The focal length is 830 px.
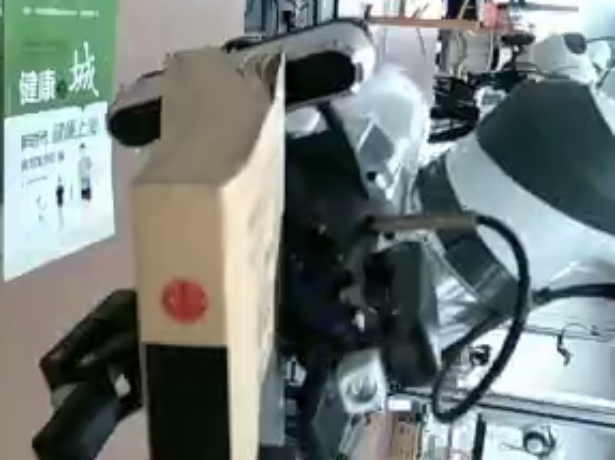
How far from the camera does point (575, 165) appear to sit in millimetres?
414

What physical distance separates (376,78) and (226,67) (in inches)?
9.40

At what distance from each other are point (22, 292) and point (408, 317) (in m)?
0.49

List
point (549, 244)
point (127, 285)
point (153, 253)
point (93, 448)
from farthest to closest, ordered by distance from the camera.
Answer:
point (127, 285)
point (549, 244)
point (93, 448)
point (153, 253)

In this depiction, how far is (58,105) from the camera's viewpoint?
0.66 metres

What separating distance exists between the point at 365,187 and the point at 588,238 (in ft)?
0.43

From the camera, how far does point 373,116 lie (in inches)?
14.00

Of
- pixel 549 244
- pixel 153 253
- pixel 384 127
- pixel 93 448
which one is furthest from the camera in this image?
pixel 549 244

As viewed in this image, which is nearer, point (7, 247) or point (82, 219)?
point (7, 247)

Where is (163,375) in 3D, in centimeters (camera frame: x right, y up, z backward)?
(-1.7, -1.7, -9.7)

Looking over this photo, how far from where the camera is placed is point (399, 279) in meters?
0.33

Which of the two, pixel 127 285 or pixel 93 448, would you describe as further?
pixel 127 285

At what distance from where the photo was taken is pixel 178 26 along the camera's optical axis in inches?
39.26

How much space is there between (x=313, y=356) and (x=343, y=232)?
0.05m

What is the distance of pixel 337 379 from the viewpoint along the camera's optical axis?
334 millimetres

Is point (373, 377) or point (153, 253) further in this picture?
point (373, 377)

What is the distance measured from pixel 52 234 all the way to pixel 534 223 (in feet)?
1.38

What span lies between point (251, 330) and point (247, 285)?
0.037ft

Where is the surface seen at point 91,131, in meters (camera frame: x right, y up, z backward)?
(-0.190, 0.087, -0.720)

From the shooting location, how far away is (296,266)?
13.10 inches

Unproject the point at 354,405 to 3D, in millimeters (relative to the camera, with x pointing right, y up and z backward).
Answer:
(18, -70, -336)

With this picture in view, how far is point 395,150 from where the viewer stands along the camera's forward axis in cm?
36.6

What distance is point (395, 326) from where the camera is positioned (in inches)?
12.98
